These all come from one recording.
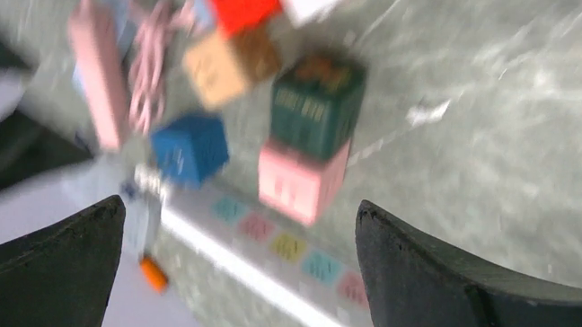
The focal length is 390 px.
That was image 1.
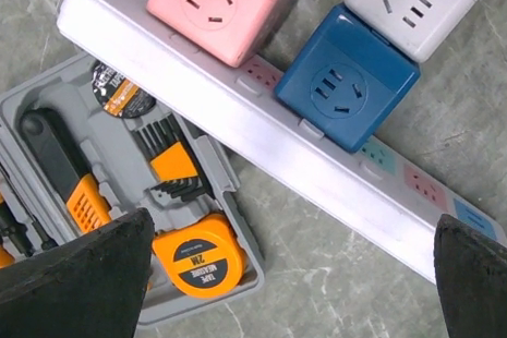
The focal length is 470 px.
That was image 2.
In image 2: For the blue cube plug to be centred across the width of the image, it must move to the left.
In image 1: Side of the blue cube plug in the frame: left.
